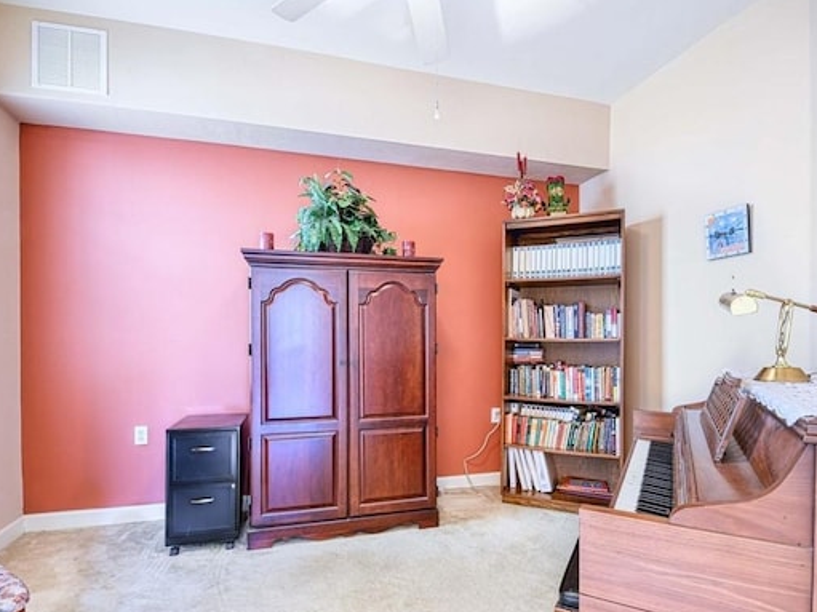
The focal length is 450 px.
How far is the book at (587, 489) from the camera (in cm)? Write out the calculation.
Opposite edges: (557, 483), (612, 495)
Physical size ≈ 38.0 cm
Size in the image = √((612 - 557)² + (495 - 483)²) = 56 px
Distance = focal length × physical size / size in the image = 450 × 38.0 / 56 = 305.4 cm
